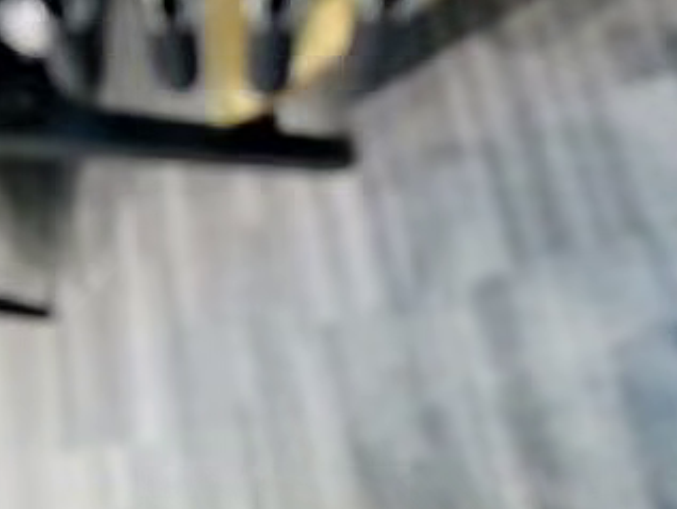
How much distance separates the camera from point (116,490) (millimetres)? Format: JSON
Answer:
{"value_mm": 984}
Which is farther out, point (99,441) or point (272,22)? Format: JSON
Answer:
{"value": "point (99,441)"}
Estimate how far from the lens point (101,480) is. Measure in millimetres. Format: JSON
Answer:
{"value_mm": 1016}
Measure point (150,441) to point (116,490), straight line. Measure in millimetres. Format: JSON
Answer:
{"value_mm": 158}
What is the distance between the camera and point (150,441) (millimetres)? Format: JSON
Answer:
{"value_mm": 887}
